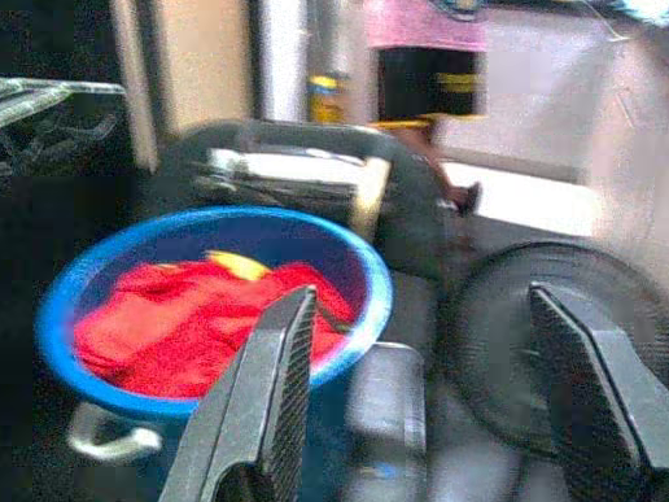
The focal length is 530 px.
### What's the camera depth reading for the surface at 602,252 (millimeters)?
About 684 mm from the camera.

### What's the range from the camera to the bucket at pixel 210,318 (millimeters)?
Depth: 554 mm.

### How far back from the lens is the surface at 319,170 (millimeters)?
About 679 mm from the camera.

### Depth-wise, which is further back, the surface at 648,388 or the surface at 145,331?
The surface at 145,331 is further.

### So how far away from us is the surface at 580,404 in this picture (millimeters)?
Its depth is about 84 mm.

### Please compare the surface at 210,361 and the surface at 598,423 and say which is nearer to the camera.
Looks like the surface at 598,423.

